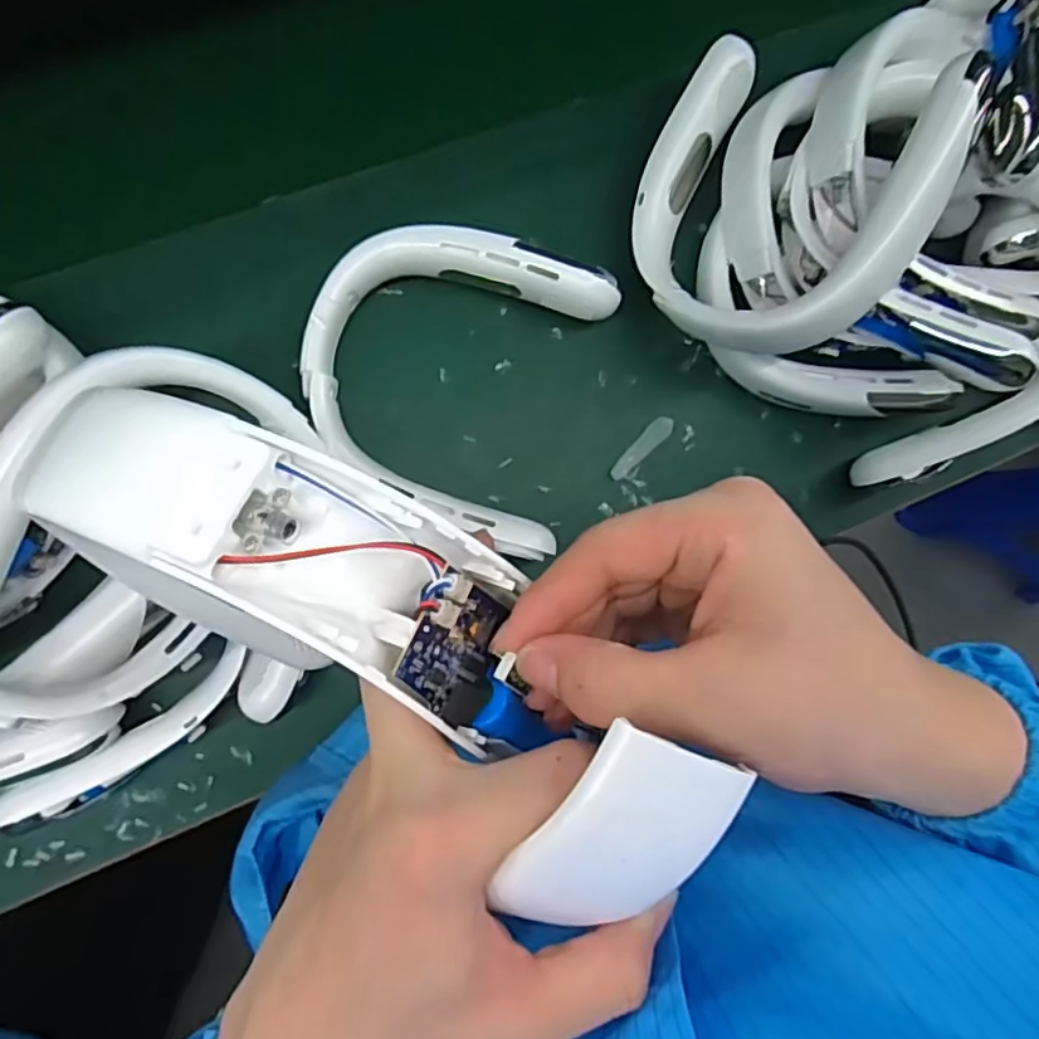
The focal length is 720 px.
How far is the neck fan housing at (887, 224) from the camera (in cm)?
48.5
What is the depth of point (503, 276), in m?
0.480
